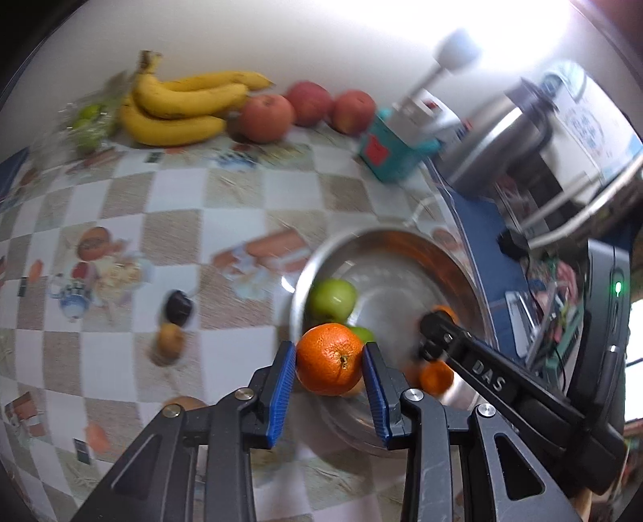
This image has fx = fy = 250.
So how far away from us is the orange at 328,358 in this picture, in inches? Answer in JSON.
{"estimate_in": 4.5}
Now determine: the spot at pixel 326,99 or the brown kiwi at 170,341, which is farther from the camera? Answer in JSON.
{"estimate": "spot at pixel 326,99"}
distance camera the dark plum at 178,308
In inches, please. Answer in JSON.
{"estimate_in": 6.8}
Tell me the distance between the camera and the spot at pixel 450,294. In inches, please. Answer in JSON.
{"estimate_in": 11.1}
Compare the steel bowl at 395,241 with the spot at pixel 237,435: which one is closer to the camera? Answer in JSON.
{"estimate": "spot at pixel 237,435"}
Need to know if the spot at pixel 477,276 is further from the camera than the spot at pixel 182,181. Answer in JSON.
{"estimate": true}
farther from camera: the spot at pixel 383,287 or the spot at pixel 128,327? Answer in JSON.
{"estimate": "spot at pixel 383,287"}
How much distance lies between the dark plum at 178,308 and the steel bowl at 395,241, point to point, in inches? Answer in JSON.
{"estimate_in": 8.9}
